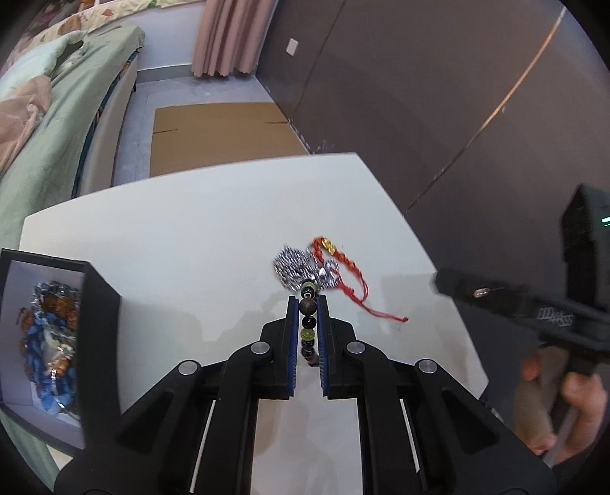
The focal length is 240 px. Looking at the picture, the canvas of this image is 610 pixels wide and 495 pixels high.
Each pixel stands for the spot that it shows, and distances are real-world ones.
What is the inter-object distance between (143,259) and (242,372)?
14.5 centimetres

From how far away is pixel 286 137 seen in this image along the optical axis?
1041 millimetres

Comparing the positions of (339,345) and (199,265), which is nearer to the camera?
(339,345)

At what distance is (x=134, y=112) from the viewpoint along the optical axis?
83.6cm

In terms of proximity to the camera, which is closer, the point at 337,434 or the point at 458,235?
the point at 337,434

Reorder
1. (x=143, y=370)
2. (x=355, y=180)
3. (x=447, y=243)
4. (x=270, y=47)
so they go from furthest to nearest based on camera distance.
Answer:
1. (x=270, y=47)
2. (x=447, y=243)
3. (x=355, y=180)
4. (x=143, y=370)

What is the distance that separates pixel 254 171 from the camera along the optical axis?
239mm

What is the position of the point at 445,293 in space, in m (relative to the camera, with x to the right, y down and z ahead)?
(0.096, 0.033, 0.137)

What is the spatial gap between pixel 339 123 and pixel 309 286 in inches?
33.61

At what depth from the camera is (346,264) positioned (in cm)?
21.6

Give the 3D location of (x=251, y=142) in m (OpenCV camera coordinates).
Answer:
(-0.235, -0.445, 0.944)

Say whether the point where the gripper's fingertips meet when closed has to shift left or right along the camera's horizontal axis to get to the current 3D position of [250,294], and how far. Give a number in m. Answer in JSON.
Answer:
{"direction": "left", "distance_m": 0.042}

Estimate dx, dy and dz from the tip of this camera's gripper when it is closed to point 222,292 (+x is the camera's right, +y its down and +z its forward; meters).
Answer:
(-0.063, 0.002, 0.037)

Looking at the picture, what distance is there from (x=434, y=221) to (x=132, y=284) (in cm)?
67.3

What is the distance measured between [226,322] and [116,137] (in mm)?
901

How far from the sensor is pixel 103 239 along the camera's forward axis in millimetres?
147

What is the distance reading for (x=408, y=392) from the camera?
0.06 m

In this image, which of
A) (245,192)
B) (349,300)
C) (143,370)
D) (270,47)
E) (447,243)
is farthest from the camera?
(270,47)

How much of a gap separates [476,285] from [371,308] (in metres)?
0.10

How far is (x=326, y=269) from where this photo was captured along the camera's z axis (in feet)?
0.66

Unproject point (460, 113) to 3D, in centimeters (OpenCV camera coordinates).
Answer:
(39.4, -33.2, 42.7)

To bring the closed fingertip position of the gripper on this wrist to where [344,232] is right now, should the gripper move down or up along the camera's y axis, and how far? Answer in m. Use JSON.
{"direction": "up", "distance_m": 0.046}

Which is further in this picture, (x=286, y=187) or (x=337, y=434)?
(x=286, y=187)

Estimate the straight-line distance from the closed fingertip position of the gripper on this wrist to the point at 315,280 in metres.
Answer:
0.06

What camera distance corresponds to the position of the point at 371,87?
641 mm

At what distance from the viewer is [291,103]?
1059 millimetres

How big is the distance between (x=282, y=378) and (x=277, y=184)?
20.4 cm
